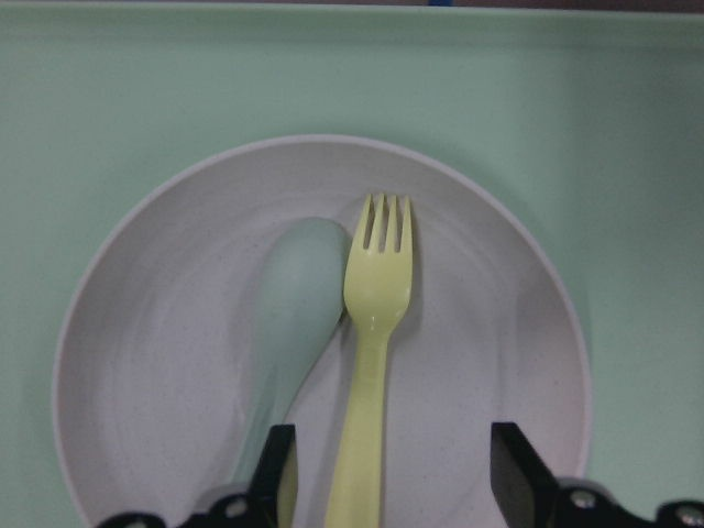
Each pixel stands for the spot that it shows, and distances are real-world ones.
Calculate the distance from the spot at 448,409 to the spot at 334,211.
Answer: about 94 millimeters
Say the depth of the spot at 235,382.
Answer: about 212 millimeters
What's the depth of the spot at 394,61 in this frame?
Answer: about 211 millimeters
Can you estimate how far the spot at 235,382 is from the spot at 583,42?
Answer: about 200 millimeters
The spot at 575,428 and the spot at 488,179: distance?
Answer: about 102 millimeters
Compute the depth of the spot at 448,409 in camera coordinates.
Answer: about 212 millimeters
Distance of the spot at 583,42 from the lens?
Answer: about 209 millimeters
